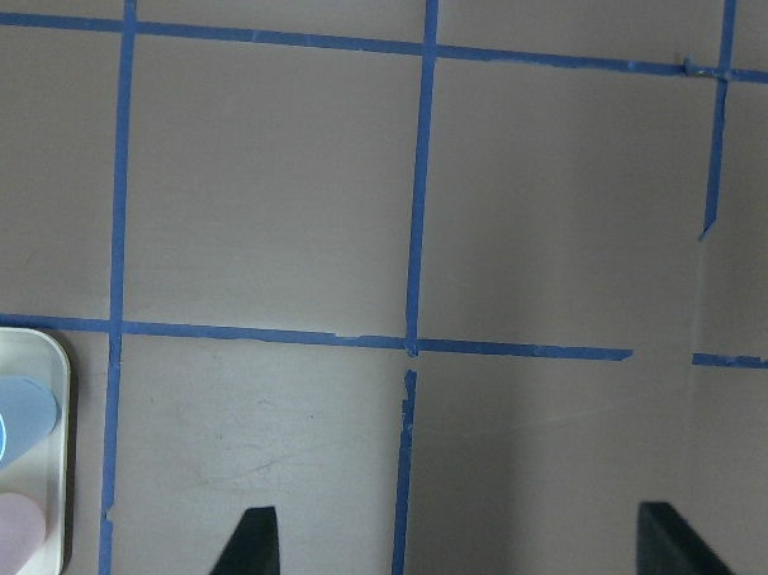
How much more forward travel do the fingers need to be level with the IKEA cup at (29,410)? Answer: 259 millimetres from the fingertips.
In which lateral direction, left or right, does the IKEA cup at (29,410) sit relative to the gripper? Answer: Hmm, left.
